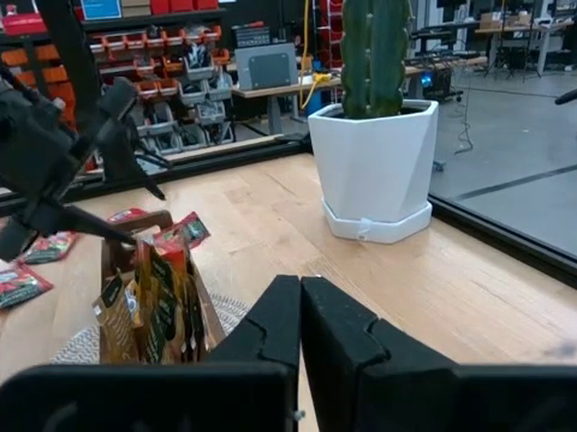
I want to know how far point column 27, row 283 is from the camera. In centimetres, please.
41.3

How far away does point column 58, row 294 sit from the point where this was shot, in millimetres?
399

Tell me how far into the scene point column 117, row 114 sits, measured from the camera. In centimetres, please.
33.1

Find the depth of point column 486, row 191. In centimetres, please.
268.7

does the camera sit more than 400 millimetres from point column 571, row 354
no

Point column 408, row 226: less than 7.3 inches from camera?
no

